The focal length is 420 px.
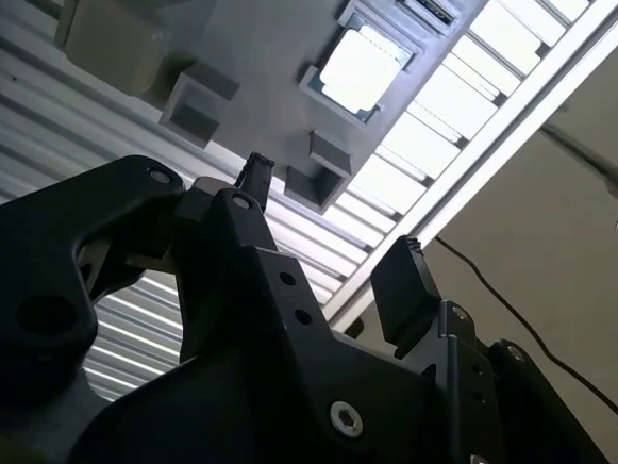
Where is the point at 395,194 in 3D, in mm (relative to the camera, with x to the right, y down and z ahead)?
(71, -31, 343)

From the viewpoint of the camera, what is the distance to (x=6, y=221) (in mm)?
70

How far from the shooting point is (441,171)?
33.3 cm

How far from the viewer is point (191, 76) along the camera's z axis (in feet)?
0.836

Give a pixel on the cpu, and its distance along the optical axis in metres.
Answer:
[358, 68], 0.270 metres

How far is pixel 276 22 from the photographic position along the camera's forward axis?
0.269m

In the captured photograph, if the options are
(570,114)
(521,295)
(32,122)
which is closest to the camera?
(32,122)

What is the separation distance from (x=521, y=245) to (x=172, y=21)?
1366 mm

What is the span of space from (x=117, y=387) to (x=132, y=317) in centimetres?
12.2

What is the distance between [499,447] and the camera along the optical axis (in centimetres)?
7.3

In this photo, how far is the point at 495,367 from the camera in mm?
108

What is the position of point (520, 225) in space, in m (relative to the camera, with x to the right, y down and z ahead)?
(0.656, -0.021, 1.283)

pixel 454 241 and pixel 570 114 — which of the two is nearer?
pixel 570 114

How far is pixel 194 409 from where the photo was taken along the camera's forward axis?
2.48 inches

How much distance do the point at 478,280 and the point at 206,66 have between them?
1.325 meters

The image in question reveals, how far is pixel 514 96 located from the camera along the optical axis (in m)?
0.298

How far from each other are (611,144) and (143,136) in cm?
128.2

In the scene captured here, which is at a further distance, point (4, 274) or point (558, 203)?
point (558, 203)
